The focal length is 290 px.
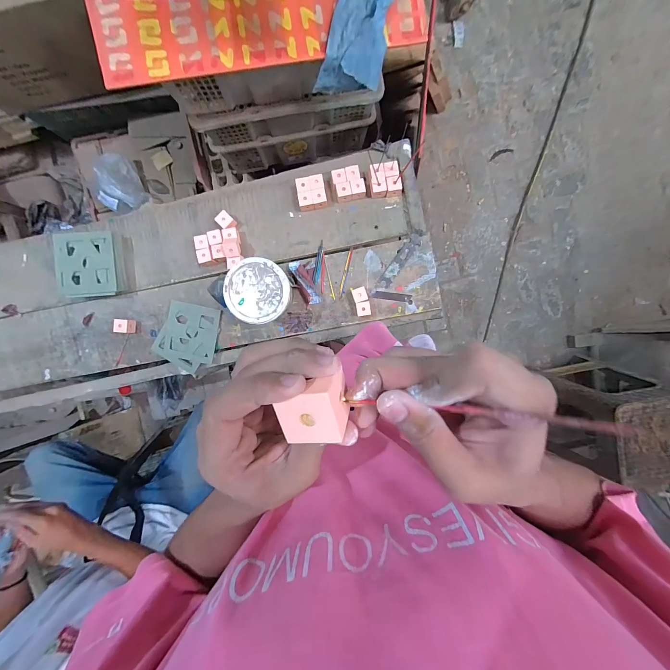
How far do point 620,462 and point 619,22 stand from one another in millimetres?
1832

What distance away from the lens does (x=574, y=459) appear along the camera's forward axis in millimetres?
1071

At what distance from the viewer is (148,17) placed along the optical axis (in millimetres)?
524

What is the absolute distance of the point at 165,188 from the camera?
1.089m

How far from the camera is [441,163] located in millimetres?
1277

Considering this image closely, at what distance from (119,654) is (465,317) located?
140.6cm

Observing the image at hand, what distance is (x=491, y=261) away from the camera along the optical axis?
1338mm

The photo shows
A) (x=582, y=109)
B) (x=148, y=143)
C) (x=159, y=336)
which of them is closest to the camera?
(x=159, y=336)

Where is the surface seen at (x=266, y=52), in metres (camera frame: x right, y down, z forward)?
(-0.127, -0.526, 0.533)

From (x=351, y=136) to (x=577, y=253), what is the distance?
116.6 cm

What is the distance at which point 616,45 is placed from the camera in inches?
50.16

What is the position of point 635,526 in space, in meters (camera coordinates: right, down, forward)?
(0.223, 0.142, 0.213)

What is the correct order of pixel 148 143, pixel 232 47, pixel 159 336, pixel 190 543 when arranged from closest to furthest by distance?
1. pixel 190 543
2. pixel 232 47
3. pixel 159 336
4. pixel 148 143

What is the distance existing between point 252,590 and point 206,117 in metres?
0.919

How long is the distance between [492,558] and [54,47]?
4.528 ft

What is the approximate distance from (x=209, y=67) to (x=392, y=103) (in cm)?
76.0

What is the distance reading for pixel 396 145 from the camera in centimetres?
68.1

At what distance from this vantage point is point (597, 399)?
0.942m

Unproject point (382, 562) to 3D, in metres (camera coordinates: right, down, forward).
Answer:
(0.029, 0.138, 0.173)

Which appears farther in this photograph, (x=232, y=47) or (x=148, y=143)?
(x=148, y=143)

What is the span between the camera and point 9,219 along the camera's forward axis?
1.199 meters

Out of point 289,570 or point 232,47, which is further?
point 232,47

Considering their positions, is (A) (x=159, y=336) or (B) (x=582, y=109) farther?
(B) (x=582, y=109)
